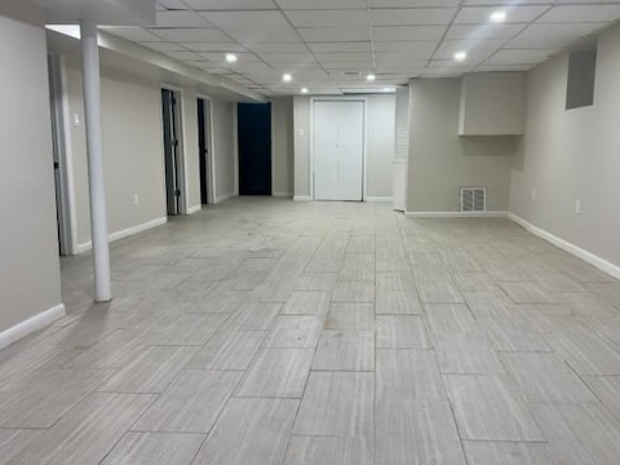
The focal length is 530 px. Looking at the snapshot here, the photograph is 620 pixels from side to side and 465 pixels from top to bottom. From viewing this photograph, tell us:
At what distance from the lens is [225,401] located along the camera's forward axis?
98.7 inches

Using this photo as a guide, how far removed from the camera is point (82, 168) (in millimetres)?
5995

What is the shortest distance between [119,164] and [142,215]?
931 millimetres

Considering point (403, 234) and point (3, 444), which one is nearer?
point (3, 444)

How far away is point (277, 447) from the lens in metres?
2.10

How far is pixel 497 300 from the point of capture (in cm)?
404

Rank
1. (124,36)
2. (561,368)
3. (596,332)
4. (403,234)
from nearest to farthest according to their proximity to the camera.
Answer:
1. (561,368)
2. (596,332)
3. (124,36)
4. (403,234)

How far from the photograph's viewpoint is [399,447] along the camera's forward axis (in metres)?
2.07

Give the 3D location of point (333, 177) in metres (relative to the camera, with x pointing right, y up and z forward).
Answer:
(0.52, 1.19, 11.46)

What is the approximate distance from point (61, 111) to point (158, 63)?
1.24 meters

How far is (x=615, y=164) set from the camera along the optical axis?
4707 millimetres

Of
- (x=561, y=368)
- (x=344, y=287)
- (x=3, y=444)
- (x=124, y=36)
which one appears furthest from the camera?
(x=124, y=36)

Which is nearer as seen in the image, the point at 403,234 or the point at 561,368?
the point at 561,368

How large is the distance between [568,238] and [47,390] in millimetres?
5322

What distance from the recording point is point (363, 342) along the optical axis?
10.5ft

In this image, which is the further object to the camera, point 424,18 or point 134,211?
point 134,211

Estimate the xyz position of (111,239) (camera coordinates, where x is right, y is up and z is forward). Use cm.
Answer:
(-245, -9, 671)

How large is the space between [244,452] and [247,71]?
6517 mm

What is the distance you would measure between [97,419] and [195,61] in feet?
17.7

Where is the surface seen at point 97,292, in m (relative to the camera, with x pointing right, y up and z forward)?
(-1.62, -0.46, 4.13)

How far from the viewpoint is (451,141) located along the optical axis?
8504 mm

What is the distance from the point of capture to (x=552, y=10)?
4.21 m

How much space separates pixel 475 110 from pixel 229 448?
699cm
